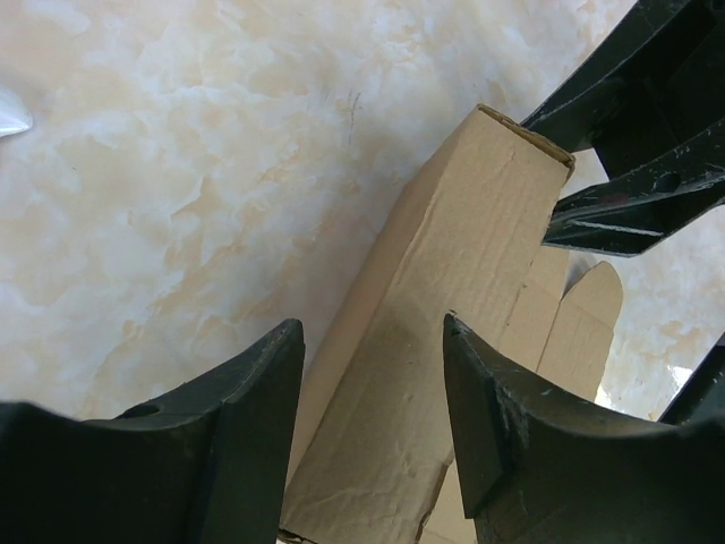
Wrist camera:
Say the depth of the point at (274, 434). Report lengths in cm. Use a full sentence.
From the lens, the point at (274, 434) is about 10.6 centimetres away.
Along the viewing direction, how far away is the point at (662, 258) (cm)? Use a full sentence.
The point at (662, 258) appears at a camera distance of 36.3 centimetres.
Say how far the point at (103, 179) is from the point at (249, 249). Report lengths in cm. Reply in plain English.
Straight-line distance, the point at (103, 179) to the point at (249, 249): 7.5 centimetres.
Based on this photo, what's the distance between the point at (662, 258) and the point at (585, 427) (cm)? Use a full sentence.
The vector from the point at (662, 258) to the point at (585, 427) has a length of 37.2 centimetres.
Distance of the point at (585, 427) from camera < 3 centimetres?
no
